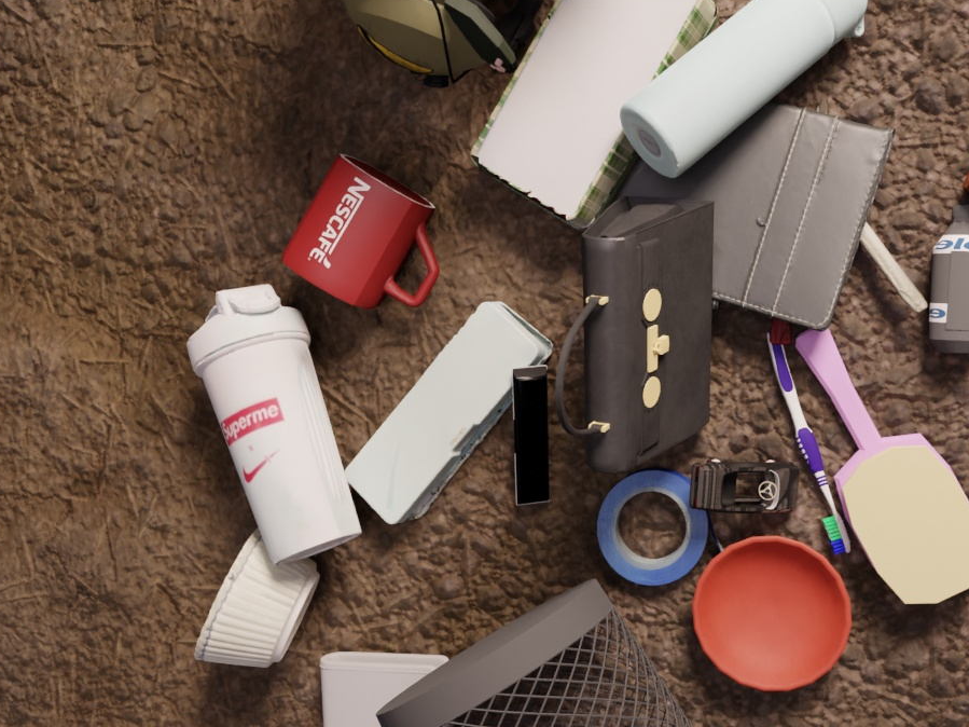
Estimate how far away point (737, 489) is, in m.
0.750
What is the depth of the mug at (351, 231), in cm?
80.4
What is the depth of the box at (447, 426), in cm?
81.6
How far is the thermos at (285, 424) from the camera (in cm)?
80.2
